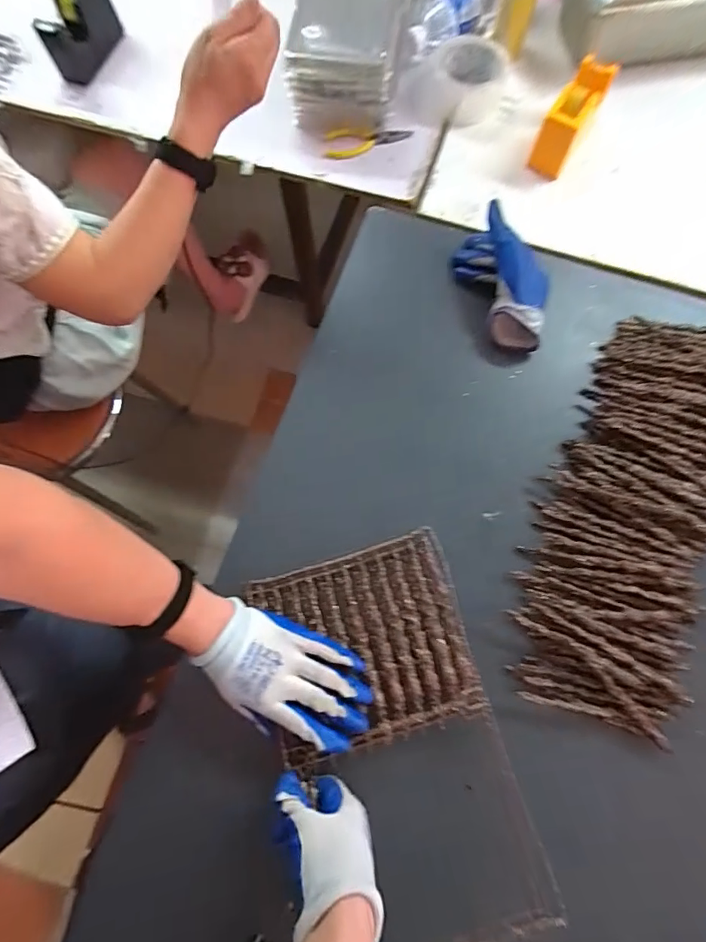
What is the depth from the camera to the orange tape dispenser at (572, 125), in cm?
66.9
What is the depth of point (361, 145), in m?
0.709
